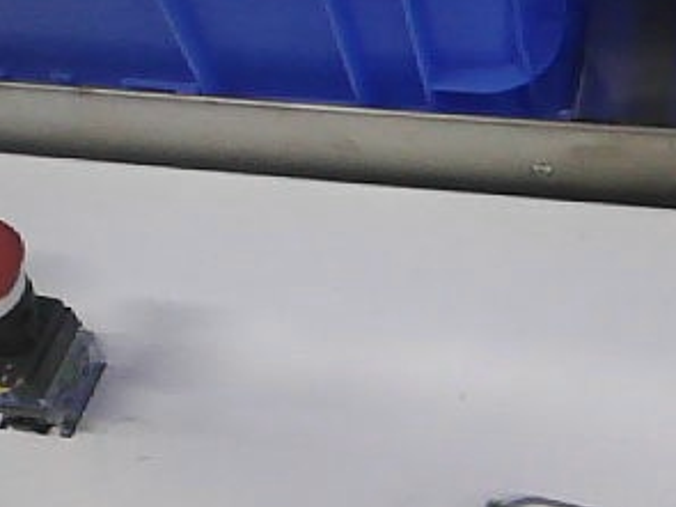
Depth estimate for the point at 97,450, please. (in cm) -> 39.6 centimeters
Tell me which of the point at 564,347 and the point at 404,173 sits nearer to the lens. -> the point at 564,347
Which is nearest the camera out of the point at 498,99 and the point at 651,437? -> the point at 651,437
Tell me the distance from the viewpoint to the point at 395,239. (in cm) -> 43.5 centimeters
